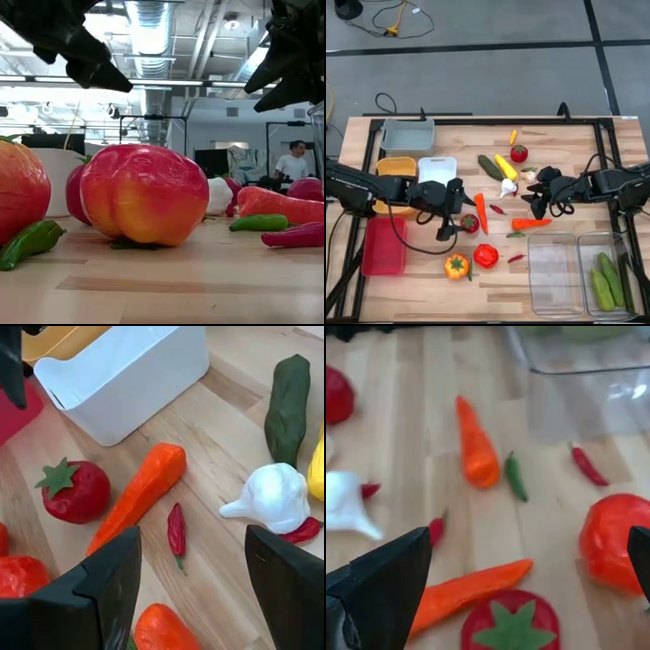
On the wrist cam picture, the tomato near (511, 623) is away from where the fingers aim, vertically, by 8cm down.
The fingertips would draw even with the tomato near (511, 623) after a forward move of 4cm.
